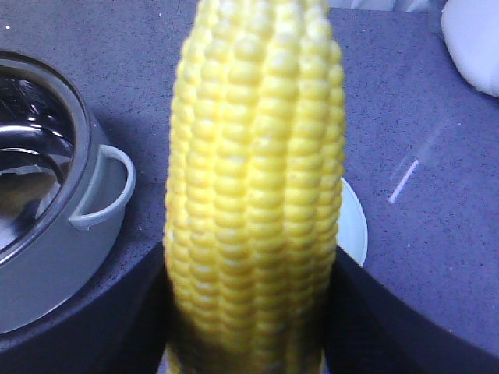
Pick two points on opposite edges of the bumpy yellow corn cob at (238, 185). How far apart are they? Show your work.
Real size ≈ 4.3 cm
Endpoints: (167, 182), (340, 191)
Size in pixels = √((340 − 167)² + (191 − 182)²) = 173 px
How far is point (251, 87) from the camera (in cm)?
8.2
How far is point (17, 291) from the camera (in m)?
0.307
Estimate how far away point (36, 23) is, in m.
0.611
